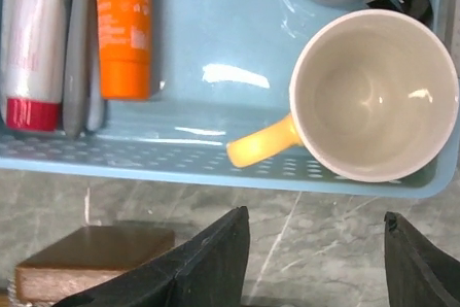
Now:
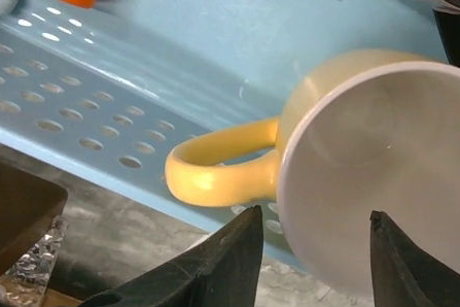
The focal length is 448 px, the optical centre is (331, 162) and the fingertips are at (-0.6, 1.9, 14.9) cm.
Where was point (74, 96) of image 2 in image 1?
[158, 153]
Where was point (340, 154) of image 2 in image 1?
[346, 126]
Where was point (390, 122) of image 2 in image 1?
[364, 85]
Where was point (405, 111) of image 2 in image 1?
[370, 72]
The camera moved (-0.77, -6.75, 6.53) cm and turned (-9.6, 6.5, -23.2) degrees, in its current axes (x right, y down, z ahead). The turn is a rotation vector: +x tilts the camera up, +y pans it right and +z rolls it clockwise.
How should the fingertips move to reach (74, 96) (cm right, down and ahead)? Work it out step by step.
Match in image 1: (158, 153)
Lens distortion: small
Without the rotation = (158, 153) rotated by (9.6, -6.5, 23.2) degrees = (126, -8)
Disparity in y = -8 - 96 = -104 px
Pixels from centre = -8 - 162 = -170 px
Depth = (focal length * move down - pixels from centre * move ahead) / disparity = (448 * (-6.75) - (-170) * 6.53) / (-104) = (-3024 - (-1110.1)) / (-104) = -1913.9 / (-104) = 18.4 cm
Right of the camera = (x - centre x) * depth / focal length = (74 - 331) * 18.4 / 448 = -10.6 cm
Down from the camera = (y - centre y) * depth / focal length = (96 - 162) * 18.4 / 448 = -2.7 cm
Offset = (right, down, depth) - fingertips = (-10.6, -2.7, 18.4) - (-0.6, 1.9, 14.9) = (-10.0, -4.6, 3.5) cm
Is that point where the fingertips would close? no
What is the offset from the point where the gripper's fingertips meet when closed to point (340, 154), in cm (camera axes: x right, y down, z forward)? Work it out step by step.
Match in image 1: (346, 126)
Lens distortion: small
Without the rotation = (346, 126) rotated by (9.6, -6.5, 23.2) degrees = (325, 50)
Disparity in y = 50 - 154 = -104 px
Pixels from centre = 50 - 162 = -112 px
Depth = (focal length * move down - pixels from centre * move ahead) / disparity = (448 * (-6.75) - (-112) * 6.53) / (-104) = (-3024 - (-731.36)) / (-104) = -2292.64 / (-104) = 22.0 cm
Right of the camera = (x - centre x) * depth / focal length = (340 - 331) * 22.0 / 448 = 0.4 cm
Down from the camera = (y - centre y) * depth / focal length = (154 - 162) * 22.0 / 448 = -0.4 cm
Offset = (right, down, depth) - fingertips = (0.4, -0.4, 22.0) - (-0.6, 1.9, 14.9) = (1.0, -2.3, 7.1) cm
Is that point where the fingertips would close? no
